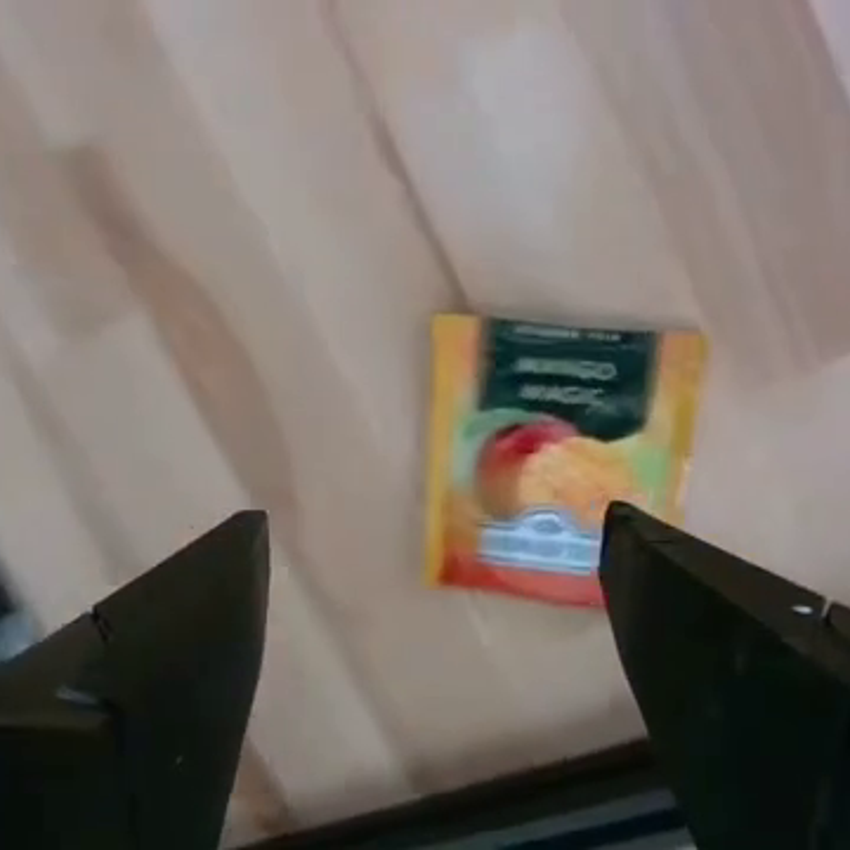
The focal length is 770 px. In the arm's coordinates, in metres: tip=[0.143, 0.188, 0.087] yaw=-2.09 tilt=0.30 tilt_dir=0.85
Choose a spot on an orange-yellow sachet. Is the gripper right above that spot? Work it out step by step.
Orange-yellow sachet: pixel (565, 456)
Spot straight below the gripper: (527, 385)
Gap right in the picture ≈ 0.010 m
Gap up in the picture ≈ -0.018 m
Picture right, in the arm's axes = (cos(yaw), sin(yaw)) = (cos(-2.09), sin(-2.09)) = (-0.496, -0.868)
Picture up, in the arm's axes = (-sin(yaw), cos(yaw)) = (0.868, -0.496)
Move = gap right · picture right + gap up · picture up = 0.010 · (-0.496, -0.868) + (-0.018) · (0.868, -0.496) = (-0.021, 0.000) m
Target = tip + move = (0.143, 0.188) + (-0.021, 0.000) = (0.122, 0.188) m
Length of the move = √((-0.021)² + 0.000²) = 0.021 m
Lined up (within 0.02 m)? 0.021 ≥ 0.02, so no
